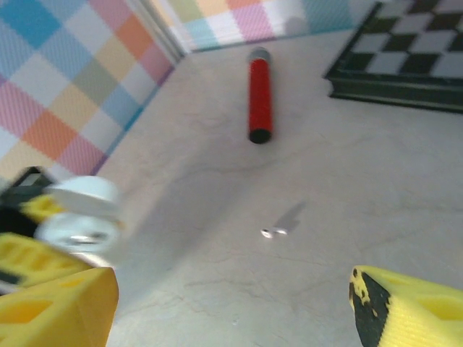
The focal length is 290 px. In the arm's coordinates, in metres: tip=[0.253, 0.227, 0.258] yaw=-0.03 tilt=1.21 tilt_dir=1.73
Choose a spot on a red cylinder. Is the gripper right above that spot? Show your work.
Red cylinder: at (260, 101)
Going straight down, the gripper lands: below the picture
Error right in the picture ≈ -0.042 m
Error up in the picture ≈ 0.377 m
Picture right, in the arm's axes = (cos(yaw), sin(yaw)) = (cos(-0.03), sin(-0.03)) = (1.000, -0.030)
Picture up, in the arm's axes = (-sin(yaw), cos(yaw)) = (0.030, 1.000)
Move = error right * picture right + error up * picture up = -0.042 * (1.000, -0.030) + 0.377 * (0.030, 1.000) = (-0.031, 0.378) m
Target = tip + move = (0.253, 0.227) + (-0.031, 0.378) = (0.222, 0.605) m
Distance to move = sqrt((-0.031)^2 + 0.378^2) = 0.379 m
Lined up (within 0.02 m)? 0.379 >= 0.02, so no
